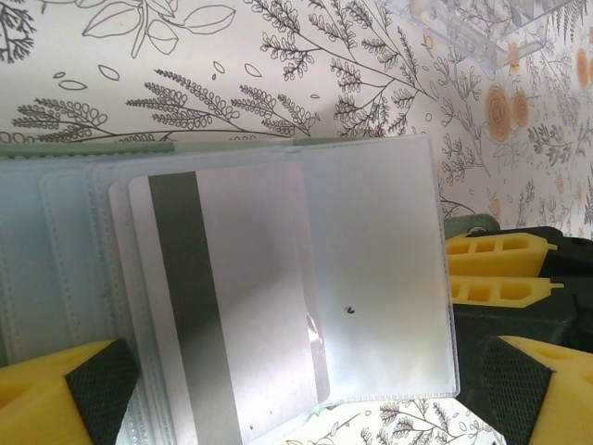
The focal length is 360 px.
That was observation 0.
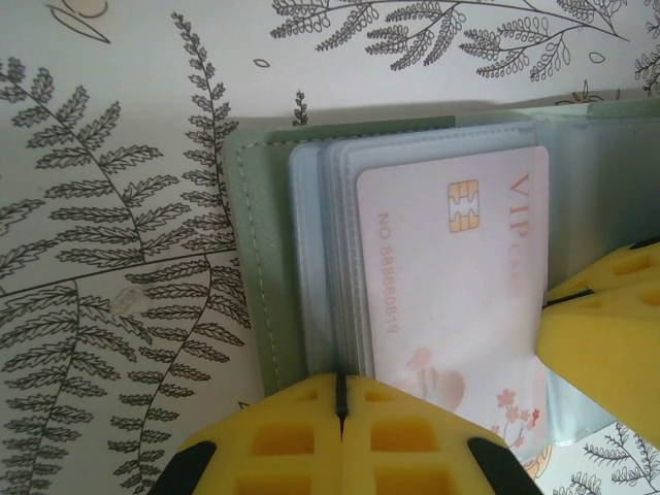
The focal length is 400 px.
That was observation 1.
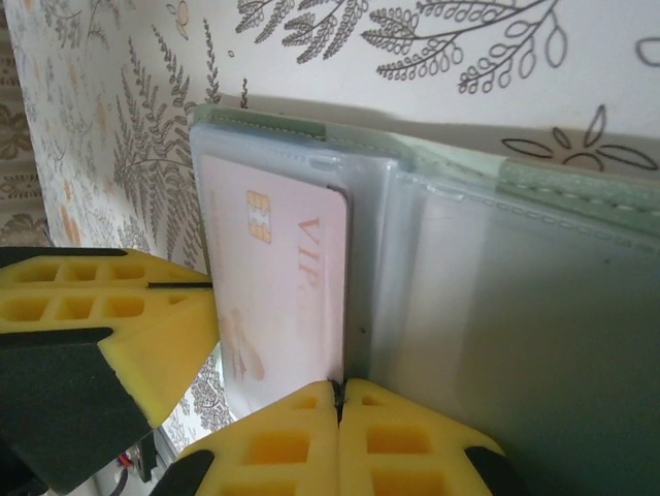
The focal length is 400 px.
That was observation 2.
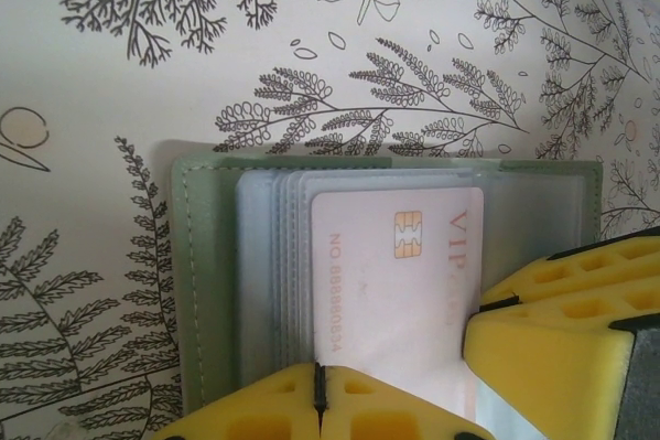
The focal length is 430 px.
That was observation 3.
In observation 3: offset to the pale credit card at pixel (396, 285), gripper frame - 0.019 meters right, then 0.014 meters up, then 0.019 meters forward.
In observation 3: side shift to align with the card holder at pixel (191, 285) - 0.027 meters left.
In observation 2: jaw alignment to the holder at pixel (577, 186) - 0.032 meters right, then 0.056 meters up.
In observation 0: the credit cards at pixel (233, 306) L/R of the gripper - Left.
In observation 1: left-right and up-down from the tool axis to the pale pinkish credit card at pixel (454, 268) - 0.026 meters right, then 0.027 meters up.
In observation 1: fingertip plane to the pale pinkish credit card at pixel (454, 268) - 0.013 meters.
